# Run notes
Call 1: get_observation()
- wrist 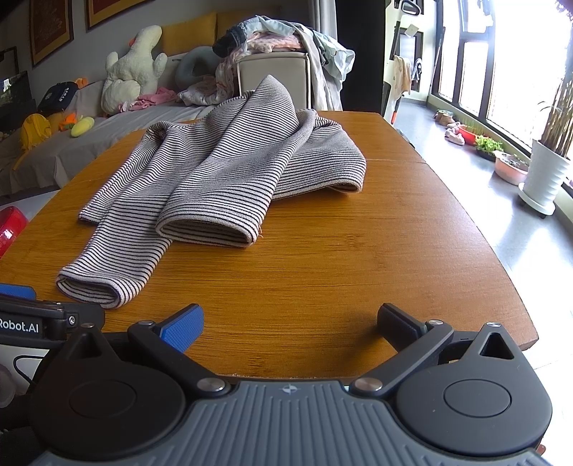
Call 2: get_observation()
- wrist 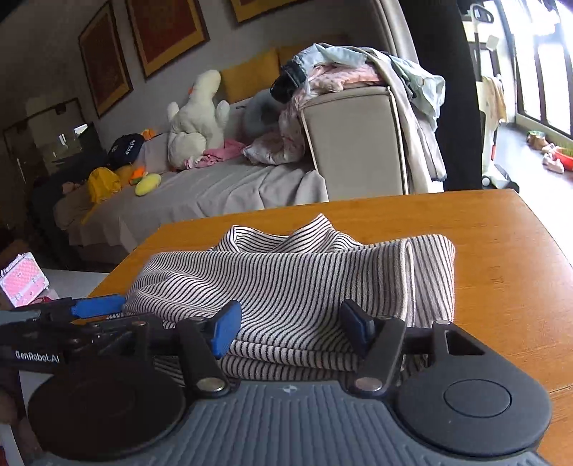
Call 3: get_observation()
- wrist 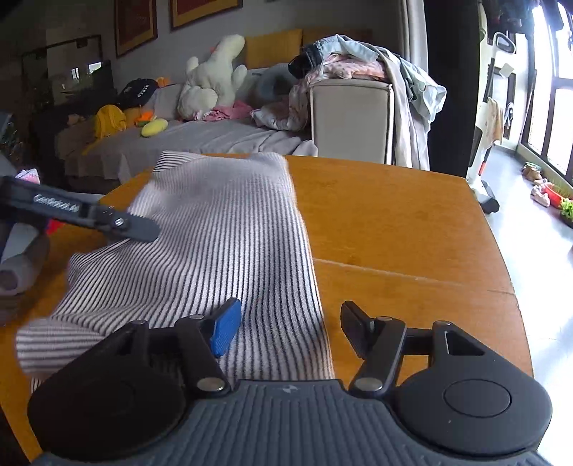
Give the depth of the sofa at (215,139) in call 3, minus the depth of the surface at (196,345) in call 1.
32.8 inches.
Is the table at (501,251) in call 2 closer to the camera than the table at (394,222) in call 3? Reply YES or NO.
YES.
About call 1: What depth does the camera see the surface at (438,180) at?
~11.3 inches.
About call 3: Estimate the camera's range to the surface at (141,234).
~7.1 inches.
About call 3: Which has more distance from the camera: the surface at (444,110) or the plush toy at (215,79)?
The plush toy at (215,79).
